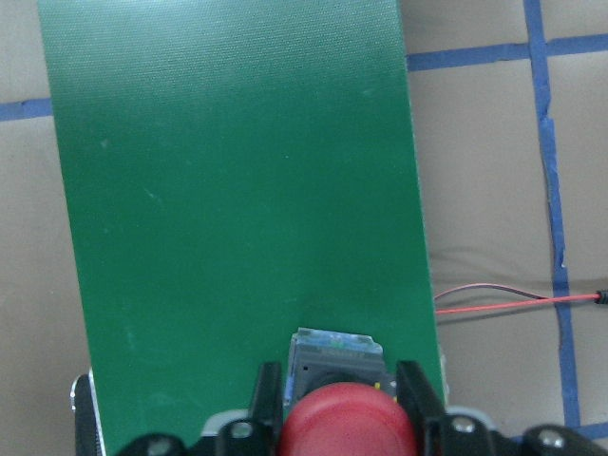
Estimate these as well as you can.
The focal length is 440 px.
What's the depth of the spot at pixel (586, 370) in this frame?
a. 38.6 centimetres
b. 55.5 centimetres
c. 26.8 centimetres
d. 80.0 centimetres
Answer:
c
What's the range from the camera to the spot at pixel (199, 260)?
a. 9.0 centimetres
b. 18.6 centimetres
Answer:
b
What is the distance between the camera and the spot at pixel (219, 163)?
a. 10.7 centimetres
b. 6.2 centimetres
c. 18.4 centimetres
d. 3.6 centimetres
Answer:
c
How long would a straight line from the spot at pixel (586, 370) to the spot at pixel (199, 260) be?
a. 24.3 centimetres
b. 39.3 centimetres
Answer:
a
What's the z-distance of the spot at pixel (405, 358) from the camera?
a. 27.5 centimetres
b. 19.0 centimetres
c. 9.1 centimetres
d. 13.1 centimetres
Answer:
b
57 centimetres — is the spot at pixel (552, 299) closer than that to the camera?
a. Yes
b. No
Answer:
a
